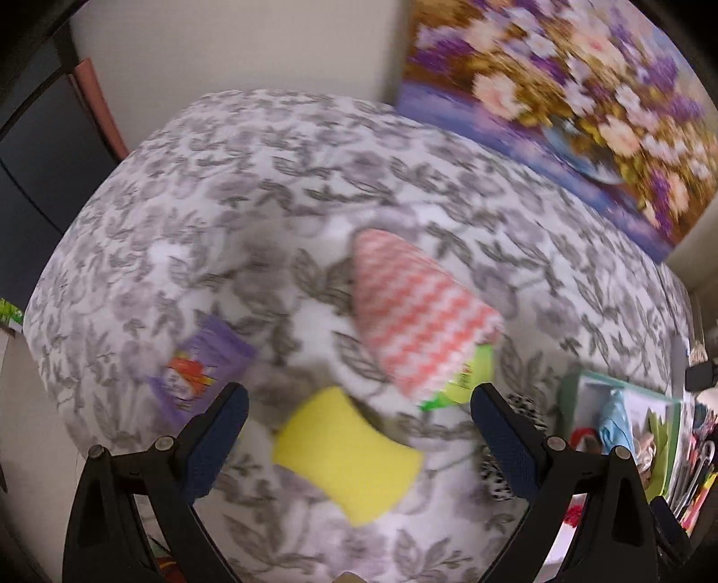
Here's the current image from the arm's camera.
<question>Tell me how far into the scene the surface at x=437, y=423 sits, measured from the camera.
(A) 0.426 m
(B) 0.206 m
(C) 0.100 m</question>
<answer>(B)</answer>
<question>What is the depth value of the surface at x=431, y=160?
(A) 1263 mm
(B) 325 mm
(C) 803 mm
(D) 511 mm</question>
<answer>(B)</answer>
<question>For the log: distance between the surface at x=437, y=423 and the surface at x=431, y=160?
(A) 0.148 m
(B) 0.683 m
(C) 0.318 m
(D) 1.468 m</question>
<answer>(C)</answer>
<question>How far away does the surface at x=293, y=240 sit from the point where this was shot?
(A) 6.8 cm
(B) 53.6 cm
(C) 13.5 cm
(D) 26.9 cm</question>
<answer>(D)</answer>
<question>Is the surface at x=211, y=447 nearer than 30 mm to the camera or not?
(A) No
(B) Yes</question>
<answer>(A)</answer>
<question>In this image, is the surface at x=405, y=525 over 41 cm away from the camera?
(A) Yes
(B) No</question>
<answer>(B)</answer>
